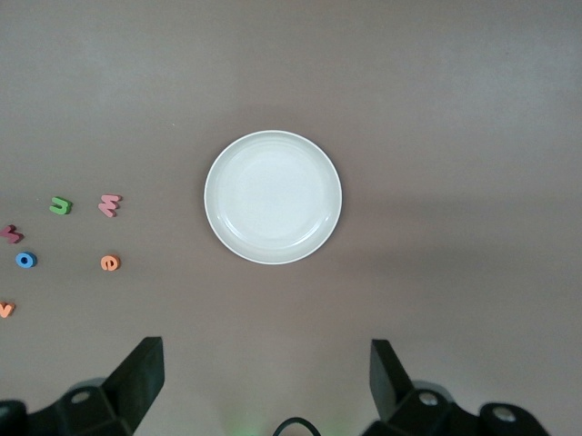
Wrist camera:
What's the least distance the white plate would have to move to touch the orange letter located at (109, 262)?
16.2 centimeters.
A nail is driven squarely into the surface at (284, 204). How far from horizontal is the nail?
89°.
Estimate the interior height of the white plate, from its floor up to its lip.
1.9 centimeters.
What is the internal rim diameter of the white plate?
18.8 centimeters.
